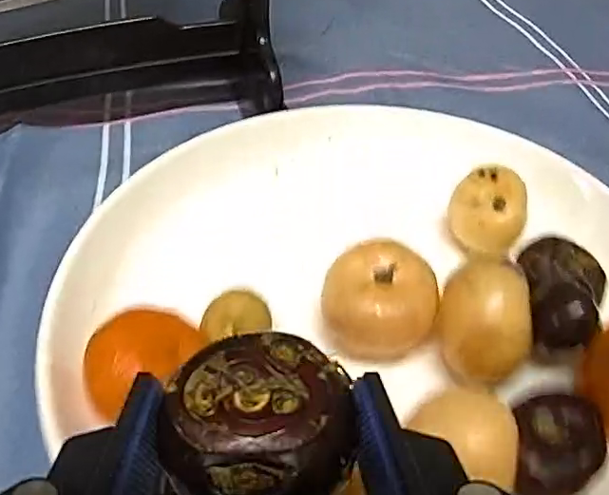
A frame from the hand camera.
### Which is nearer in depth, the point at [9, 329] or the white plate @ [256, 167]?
point at [9, 329]

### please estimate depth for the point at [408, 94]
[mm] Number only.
342

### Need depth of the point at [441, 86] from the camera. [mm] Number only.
348

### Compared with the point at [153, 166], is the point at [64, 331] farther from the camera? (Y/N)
N

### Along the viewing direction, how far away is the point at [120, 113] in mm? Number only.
339

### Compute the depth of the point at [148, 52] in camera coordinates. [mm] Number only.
305

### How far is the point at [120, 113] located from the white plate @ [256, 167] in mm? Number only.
121

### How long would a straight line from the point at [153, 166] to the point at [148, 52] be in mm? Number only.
95

